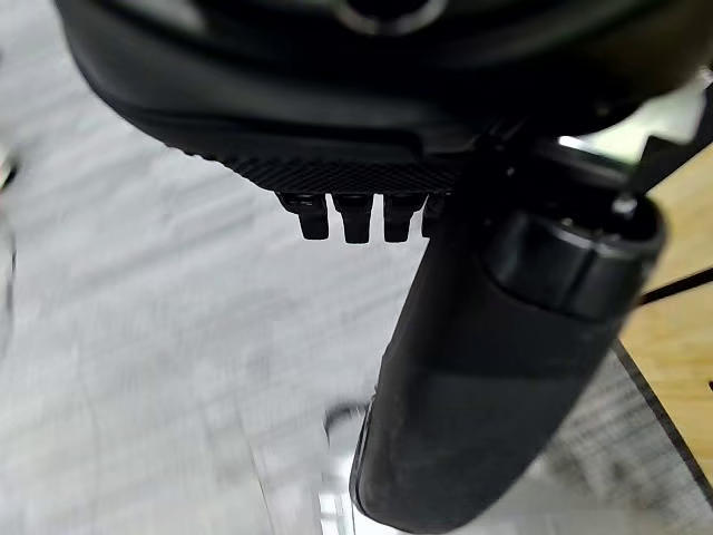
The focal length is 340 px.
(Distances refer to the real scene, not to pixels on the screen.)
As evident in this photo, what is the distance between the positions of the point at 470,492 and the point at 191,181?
33.23 inches

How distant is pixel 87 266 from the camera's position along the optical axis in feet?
2.261

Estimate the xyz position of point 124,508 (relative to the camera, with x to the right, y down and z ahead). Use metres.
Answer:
(-0.405, 0.361, 0.543)

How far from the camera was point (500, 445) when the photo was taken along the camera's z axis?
6.1 centimetres

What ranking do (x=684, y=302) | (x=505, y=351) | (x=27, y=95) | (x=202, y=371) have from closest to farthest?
(x=505, y=351) → (x=684, y=302) → (x=202, y=371) → (x=27, y=95)

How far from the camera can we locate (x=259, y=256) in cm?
67.2

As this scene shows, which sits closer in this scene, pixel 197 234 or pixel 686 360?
pixel 686 360

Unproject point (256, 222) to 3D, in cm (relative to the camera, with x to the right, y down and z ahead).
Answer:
(-24.5, -12.7, 70.0)

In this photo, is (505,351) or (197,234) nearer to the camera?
(505,351)

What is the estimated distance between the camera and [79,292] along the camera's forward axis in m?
0.670

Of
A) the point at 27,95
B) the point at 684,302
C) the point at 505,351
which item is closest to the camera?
the point at 505,351

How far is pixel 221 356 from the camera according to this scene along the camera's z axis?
0.611 metres

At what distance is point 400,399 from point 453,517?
0.122ft

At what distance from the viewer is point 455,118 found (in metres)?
0.049

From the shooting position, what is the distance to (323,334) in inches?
24.17

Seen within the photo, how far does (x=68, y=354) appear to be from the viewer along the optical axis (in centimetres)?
62.9

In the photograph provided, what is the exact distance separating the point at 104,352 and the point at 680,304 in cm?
90.5

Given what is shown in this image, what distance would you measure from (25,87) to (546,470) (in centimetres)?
150.9

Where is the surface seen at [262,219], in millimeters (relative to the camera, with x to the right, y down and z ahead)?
(-234, -135, 701)

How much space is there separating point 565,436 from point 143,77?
0.687m

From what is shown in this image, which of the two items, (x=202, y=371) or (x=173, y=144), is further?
(x=202, y=371)

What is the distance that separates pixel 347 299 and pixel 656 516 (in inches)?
23.97

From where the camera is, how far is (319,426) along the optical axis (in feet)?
1.866
